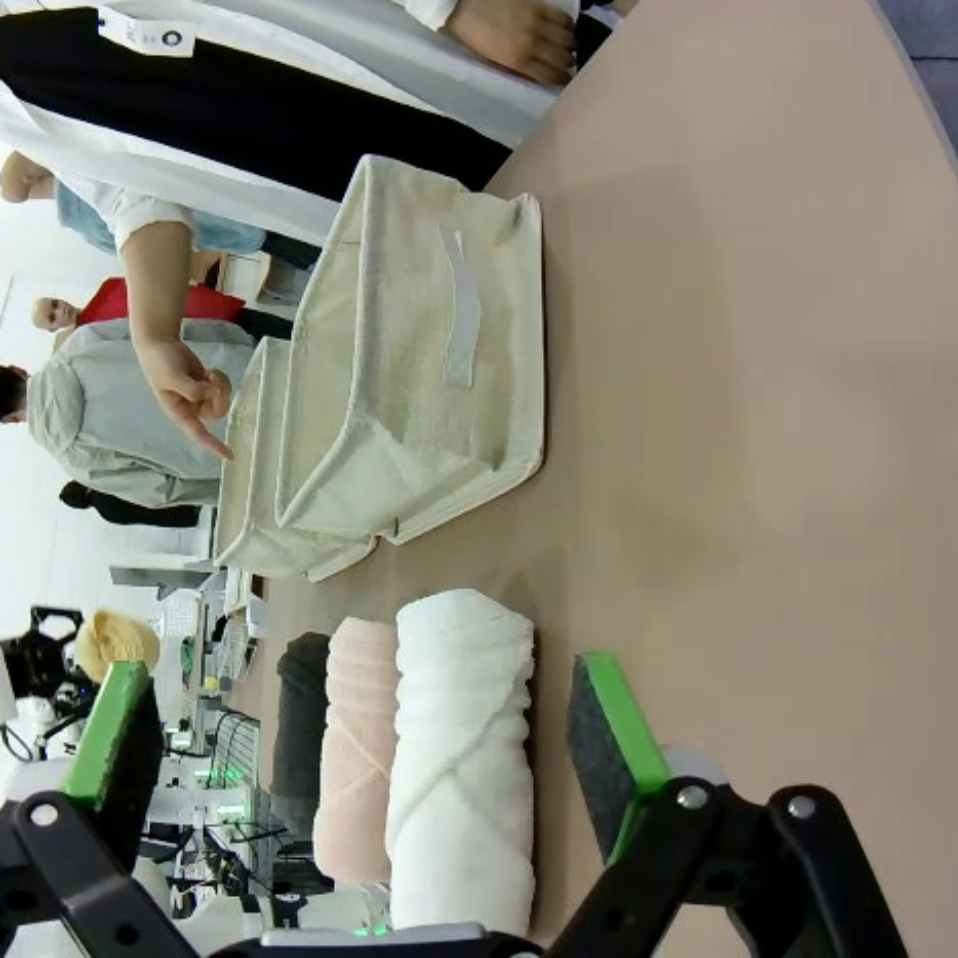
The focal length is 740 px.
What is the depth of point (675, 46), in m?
0.370
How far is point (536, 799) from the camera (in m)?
0.415
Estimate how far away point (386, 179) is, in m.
0.478
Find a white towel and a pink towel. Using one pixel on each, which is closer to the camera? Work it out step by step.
White towel: at (460, 833), depth ~ 37.7 cm
Pink towel: at (364, 669), depth ~ 58.5 cm
Depths: 37.7 < 58.5
Answer: white towel
